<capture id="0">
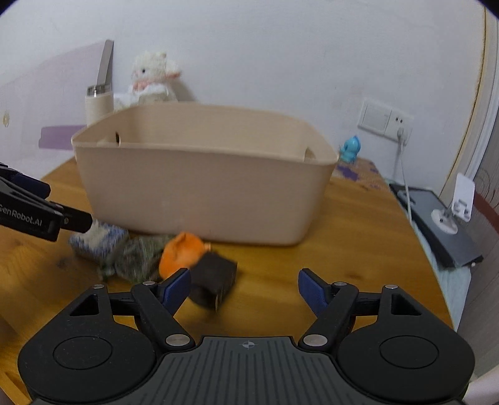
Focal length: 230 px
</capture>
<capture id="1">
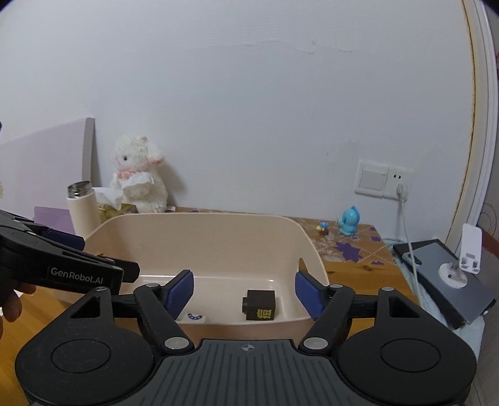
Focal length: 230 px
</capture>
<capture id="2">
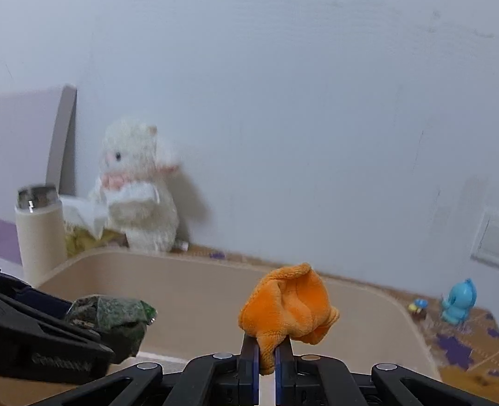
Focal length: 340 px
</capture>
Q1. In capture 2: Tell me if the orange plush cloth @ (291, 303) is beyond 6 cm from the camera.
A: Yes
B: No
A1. A

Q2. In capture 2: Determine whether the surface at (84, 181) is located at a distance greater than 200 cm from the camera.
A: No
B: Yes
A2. A

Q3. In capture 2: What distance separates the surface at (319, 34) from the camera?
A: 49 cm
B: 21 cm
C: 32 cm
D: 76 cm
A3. A

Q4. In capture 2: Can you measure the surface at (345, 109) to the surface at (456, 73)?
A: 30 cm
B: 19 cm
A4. B

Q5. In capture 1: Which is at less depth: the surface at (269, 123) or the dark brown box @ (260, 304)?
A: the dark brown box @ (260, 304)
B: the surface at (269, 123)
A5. A

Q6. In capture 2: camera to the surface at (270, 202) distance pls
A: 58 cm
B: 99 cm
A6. A

